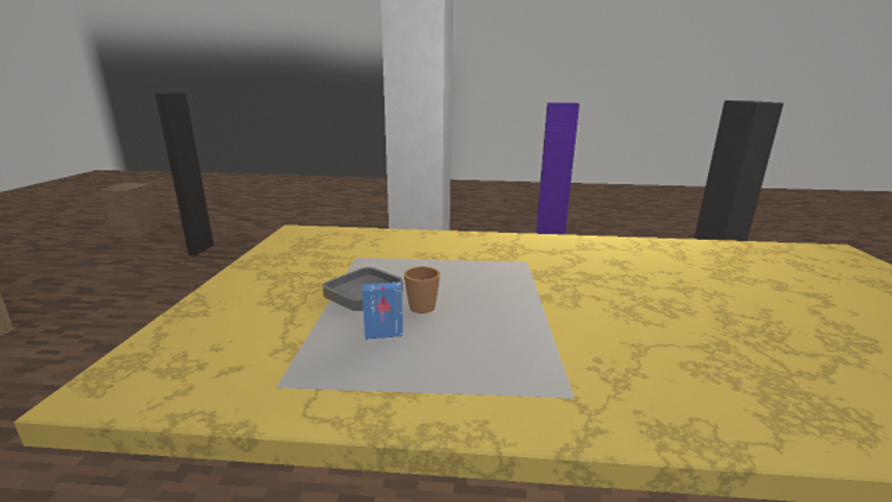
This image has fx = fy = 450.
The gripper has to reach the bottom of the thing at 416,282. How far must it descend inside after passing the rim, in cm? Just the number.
4.1
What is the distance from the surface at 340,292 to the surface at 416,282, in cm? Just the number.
12.7
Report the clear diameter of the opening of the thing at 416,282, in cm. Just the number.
4.0
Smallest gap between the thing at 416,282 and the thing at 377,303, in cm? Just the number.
3.7
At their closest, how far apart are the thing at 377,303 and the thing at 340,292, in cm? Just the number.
5.4
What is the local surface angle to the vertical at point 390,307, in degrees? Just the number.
0
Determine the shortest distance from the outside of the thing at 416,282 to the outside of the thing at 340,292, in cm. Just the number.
3.2
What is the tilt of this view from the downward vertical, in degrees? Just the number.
69
